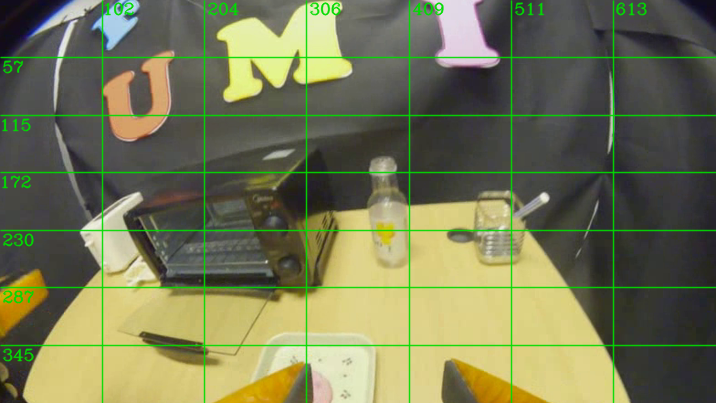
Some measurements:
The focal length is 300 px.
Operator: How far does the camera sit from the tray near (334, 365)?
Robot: 29.6 cm
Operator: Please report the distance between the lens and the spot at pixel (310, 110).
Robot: 70.1 cm
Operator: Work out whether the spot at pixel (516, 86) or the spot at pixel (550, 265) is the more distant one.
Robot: The spot at pixel (516, 86)
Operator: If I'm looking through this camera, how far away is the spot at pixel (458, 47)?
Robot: 60.3 cm
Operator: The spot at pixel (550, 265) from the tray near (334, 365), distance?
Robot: 38.8 cm
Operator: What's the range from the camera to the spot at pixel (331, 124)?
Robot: 71.0 cm
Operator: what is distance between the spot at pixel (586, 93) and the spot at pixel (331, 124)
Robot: 71.8 cm
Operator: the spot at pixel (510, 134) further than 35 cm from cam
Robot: Yes
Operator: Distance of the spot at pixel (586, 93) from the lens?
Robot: 57.7 cm
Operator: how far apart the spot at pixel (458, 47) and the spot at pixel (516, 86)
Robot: 18.1 cm
